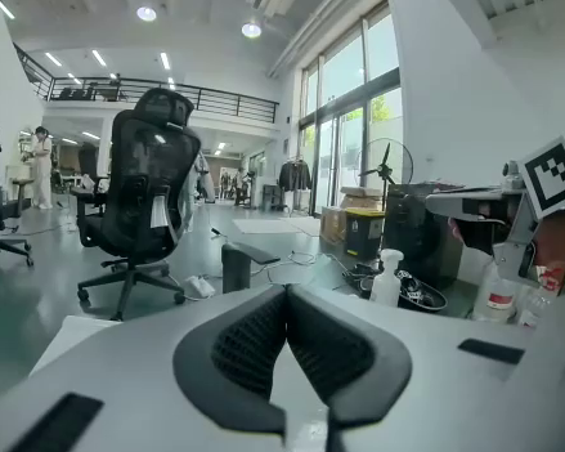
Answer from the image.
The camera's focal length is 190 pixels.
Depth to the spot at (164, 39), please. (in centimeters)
roughly 384.0cm
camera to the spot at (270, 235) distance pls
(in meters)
roughly 3.194m
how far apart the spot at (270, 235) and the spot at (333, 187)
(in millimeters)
roughly 2065mm
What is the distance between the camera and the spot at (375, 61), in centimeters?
roughly 275.2cm
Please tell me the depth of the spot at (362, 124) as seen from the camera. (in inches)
roughly 131.7in
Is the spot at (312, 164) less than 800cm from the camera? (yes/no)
yes
